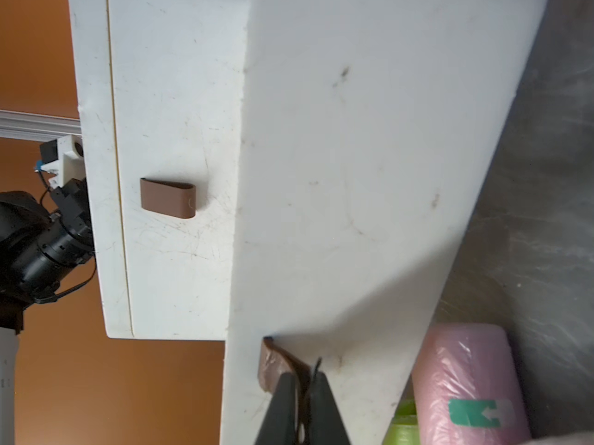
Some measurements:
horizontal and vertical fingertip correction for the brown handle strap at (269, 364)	left 1.1cm, then up 0.0cm
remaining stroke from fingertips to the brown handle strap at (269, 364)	0.8cm
